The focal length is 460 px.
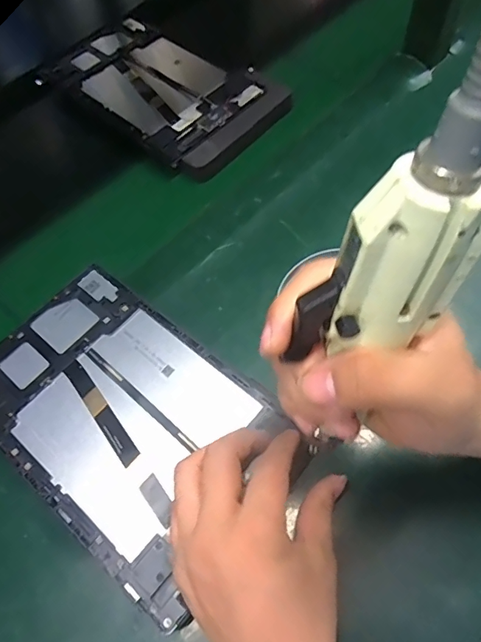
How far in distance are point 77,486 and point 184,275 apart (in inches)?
7.83

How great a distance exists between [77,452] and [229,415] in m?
0.110

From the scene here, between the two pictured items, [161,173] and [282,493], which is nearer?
[282,493]

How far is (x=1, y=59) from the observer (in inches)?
39.29

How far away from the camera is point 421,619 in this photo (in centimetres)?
28.0

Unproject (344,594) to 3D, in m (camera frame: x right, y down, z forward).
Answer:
(0.064, 0.170, 0.284)

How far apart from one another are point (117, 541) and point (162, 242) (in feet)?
0.859

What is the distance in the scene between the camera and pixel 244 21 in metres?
1.001

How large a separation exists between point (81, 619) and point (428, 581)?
0.732 feet

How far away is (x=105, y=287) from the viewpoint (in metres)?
0.386

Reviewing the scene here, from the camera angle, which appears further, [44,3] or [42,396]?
[44,3]

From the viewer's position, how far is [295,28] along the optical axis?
1.040 meters

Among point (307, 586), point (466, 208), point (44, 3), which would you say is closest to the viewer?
point (466, 208)

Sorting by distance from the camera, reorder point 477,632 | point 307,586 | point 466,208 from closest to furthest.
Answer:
point 466,208, point 307,586, point 477,632

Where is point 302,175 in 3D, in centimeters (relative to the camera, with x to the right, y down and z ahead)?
(6.3, -14.8, 46.3)

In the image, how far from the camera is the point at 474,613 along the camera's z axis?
0.281 metres

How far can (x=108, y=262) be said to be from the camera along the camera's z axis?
44.6 cm

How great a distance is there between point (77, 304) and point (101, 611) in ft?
0.733

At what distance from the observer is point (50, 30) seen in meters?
0.946

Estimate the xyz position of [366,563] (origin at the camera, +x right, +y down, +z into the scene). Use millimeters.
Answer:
(81, 155, 293)

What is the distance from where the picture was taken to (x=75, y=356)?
357 millimetres

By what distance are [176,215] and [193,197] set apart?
0.033 metres

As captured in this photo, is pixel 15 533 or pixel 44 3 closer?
pixel 15 533
